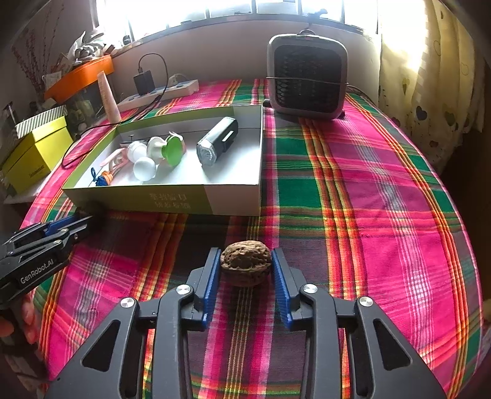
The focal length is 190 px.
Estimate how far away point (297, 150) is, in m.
0.21
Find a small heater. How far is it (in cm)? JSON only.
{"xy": [307, 77], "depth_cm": 20.3}
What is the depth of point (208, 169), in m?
0.19
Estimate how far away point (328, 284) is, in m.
0.11
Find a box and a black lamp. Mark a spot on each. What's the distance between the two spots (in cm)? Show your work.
Box: at (137, 199), depth ≈ 14.8 cm
Black lamp: at (217, 144), depth ≈ 18.5 cm
Gap across the image ≈ 8.7 cm
Depth gap = 18.5 - 14.8 = 3.7 cm
Distance = sqrt(gap across the image^2 + depth gap^2) = sqrt(8.7^2 + 3.7^2) = 9.5 cm
